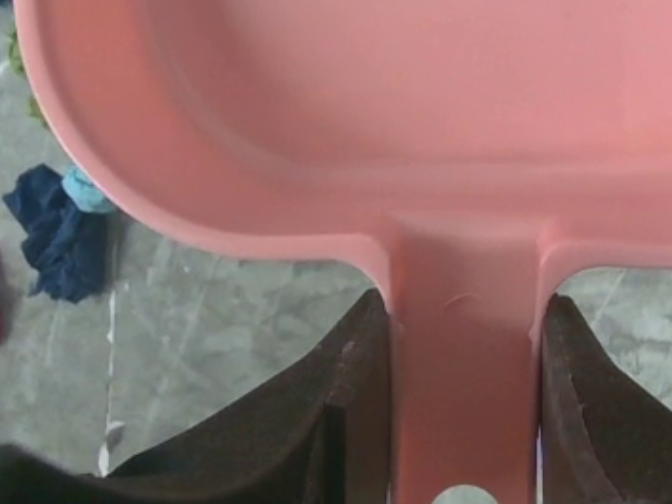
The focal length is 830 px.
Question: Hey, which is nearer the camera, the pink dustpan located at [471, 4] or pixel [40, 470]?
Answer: Comparing how far the pink dustpan located at [471, 4] and pixel [40, 470] are from the camera, the nearer is pixel [40, 470].

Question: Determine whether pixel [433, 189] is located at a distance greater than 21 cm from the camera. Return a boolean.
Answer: False

